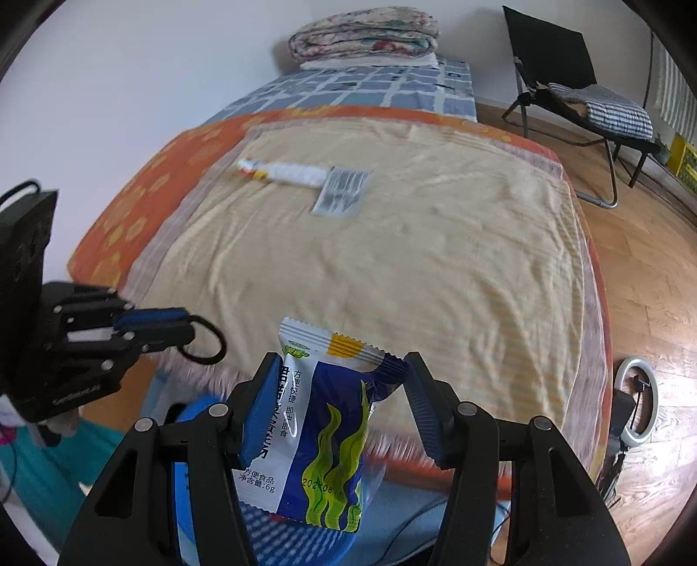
farther one between the spot at pixel (338, 253) and the spot at pixel (242, 143) = spot at pixel (242, 143)
closer: the spot at pixel (413, 465) or the spot at pixel (300, 370) = spot at pixel (300, 370)
farther one between the spot at pixel (470, 237) and the spot at pixel (293, 507) = spot at pixel (470, 237)
the spot at pixel (526, 271) observed depth (cm) = 24.7
the spot at pixel (338, 253) / the spot at pixel (470, 237) distance (cm) = 15.2
